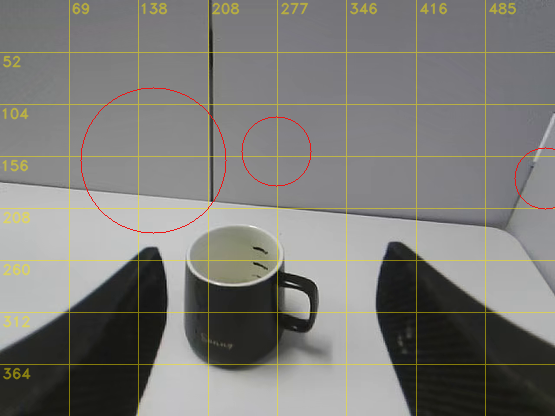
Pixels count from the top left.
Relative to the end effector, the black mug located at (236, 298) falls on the left.
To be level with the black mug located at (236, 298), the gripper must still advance 158 millimetres.
